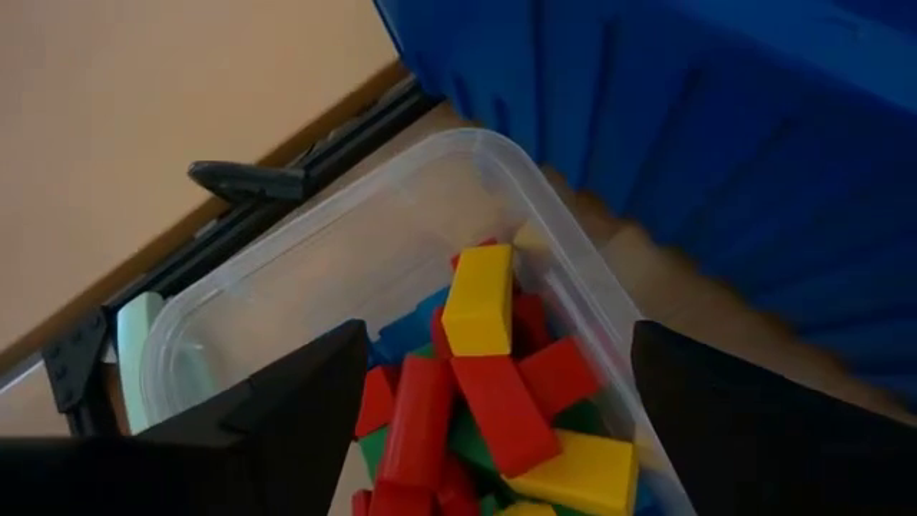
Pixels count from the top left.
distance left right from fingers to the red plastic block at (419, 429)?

left by 3.1 centimeters

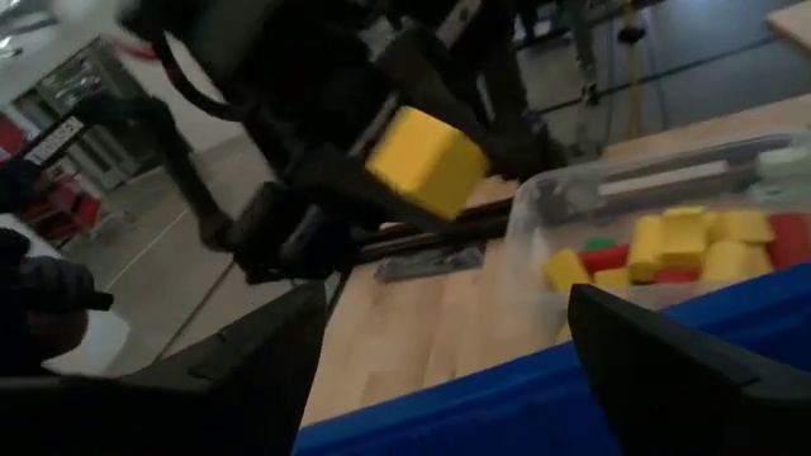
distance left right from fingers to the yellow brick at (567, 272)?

right by 15.7 centimeters

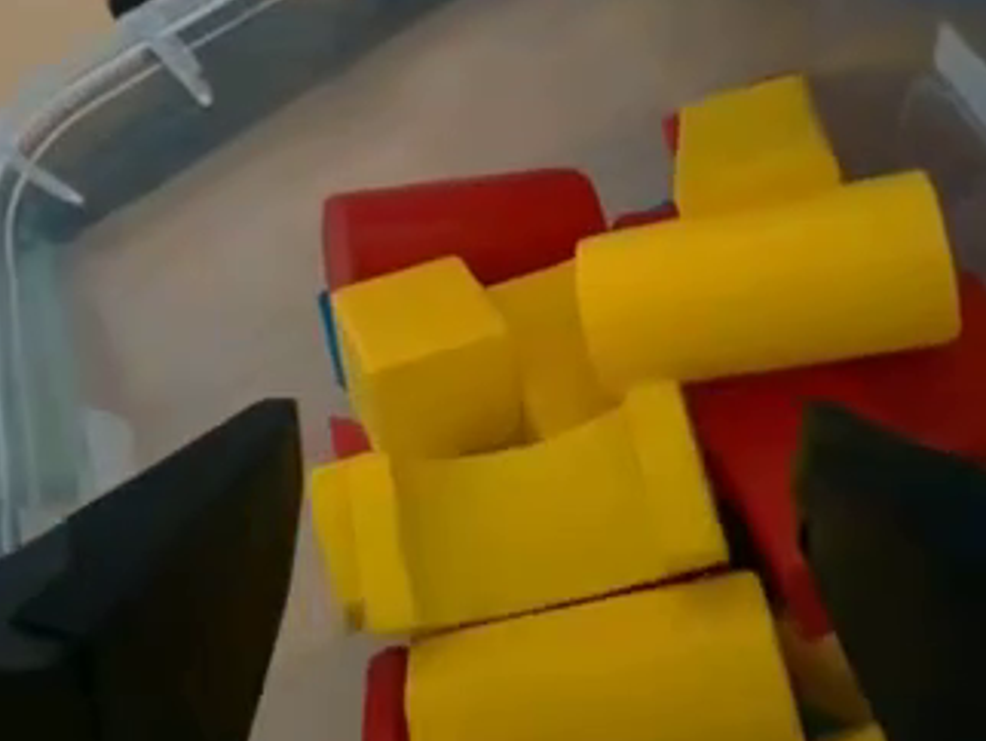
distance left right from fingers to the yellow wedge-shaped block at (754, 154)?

right by 4.4 centimeters

